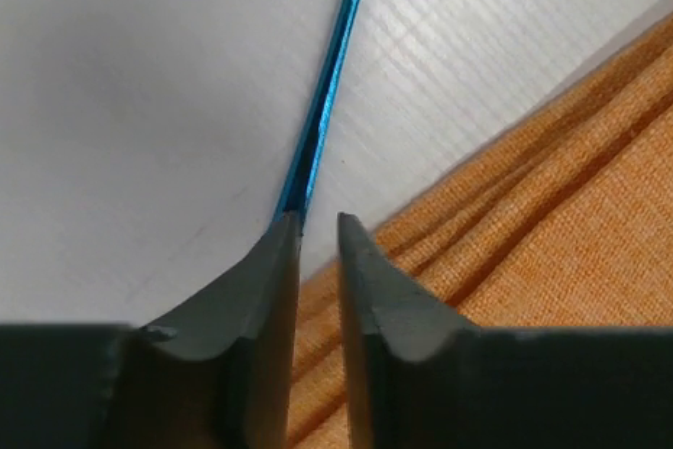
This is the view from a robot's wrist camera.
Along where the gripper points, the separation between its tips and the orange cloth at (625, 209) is 1.1 cm.
